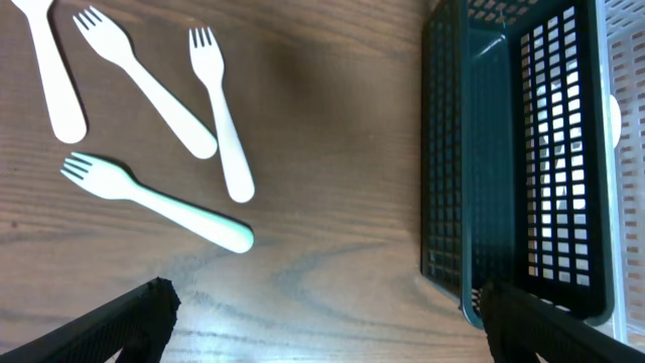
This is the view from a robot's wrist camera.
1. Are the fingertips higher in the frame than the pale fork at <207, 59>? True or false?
false
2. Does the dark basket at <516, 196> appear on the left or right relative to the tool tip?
right
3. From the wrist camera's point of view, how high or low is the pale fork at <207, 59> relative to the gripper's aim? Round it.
4 centimeters up
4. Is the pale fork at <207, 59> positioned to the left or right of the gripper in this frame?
left
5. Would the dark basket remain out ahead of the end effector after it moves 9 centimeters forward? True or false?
true
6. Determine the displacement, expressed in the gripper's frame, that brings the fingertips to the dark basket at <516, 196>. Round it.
19 centimeters right, 8 centimeters down and 22 centimeters forward
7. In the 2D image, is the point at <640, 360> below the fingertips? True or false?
true
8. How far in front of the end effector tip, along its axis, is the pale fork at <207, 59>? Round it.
23 centimeters
